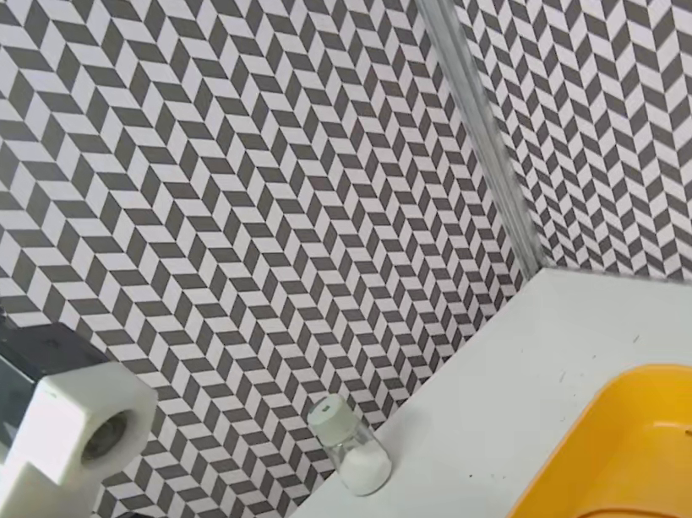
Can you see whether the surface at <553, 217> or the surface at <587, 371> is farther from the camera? The surface at <553, 217>
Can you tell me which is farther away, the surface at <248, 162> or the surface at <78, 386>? The surface at <248, 162>
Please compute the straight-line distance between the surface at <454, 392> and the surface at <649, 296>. 29.3 cm
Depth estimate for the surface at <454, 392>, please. 79.5 cm
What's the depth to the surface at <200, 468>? 72.0 cm
